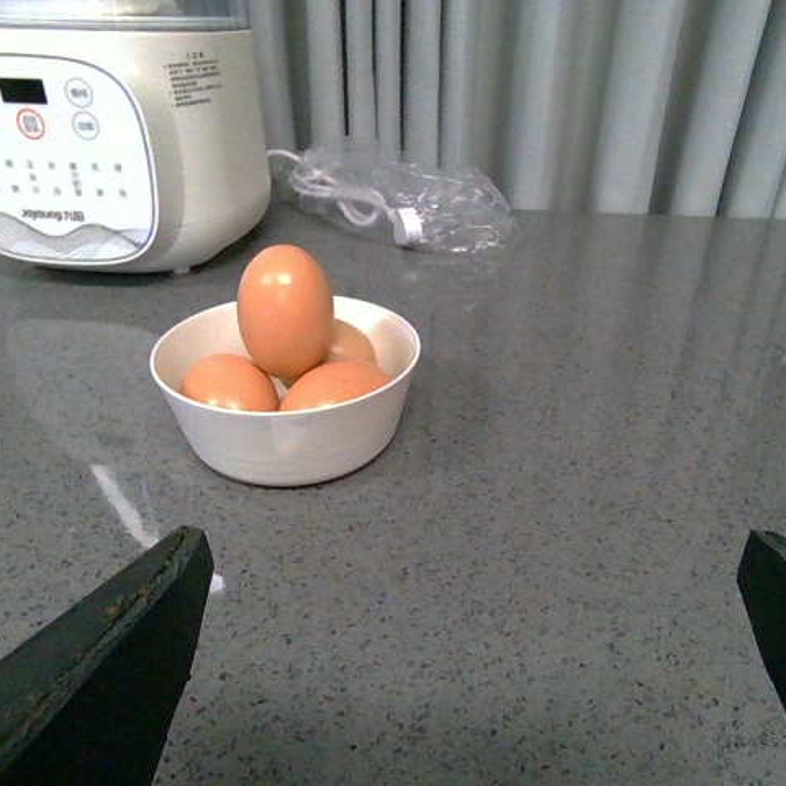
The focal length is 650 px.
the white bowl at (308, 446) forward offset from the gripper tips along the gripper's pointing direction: 14.1cm.
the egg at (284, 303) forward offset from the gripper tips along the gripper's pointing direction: 18.4cm.
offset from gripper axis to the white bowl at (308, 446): 4.9cm to the left and 7.7cm down.
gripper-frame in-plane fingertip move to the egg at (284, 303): 6.2cm to the left and 3.3cm down.
